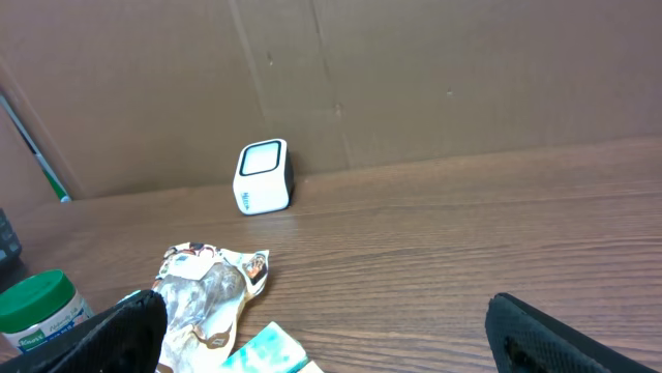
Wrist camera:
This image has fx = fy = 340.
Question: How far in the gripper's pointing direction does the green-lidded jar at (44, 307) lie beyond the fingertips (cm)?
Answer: 17.5

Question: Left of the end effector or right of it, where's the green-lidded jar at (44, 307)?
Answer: left

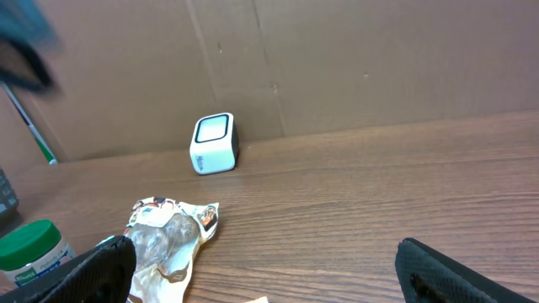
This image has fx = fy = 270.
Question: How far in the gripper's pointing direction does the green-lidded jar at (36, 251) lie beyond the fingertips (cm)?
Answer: 17.4

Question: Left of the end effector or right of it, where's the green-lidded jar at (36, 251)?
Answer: left

